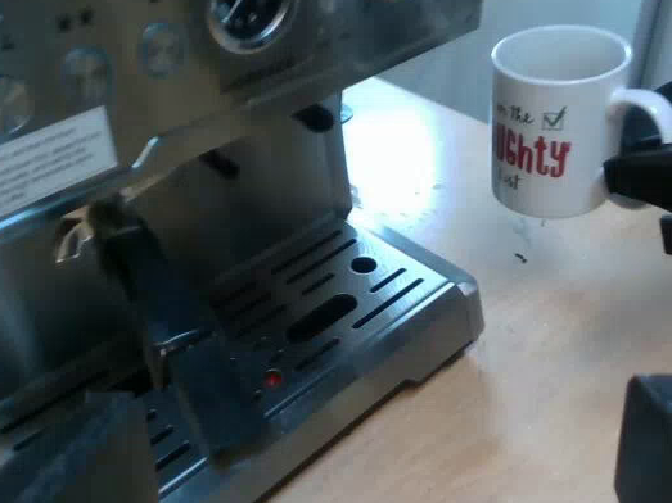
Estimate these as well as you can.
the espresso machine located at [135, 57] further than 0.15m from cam yes
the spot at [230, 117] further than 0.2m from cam yes
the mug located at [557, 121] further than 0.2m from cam yes
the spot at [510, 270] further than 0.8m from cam no
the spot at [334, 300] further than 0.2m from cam yes
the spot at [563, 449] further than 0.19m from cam yes
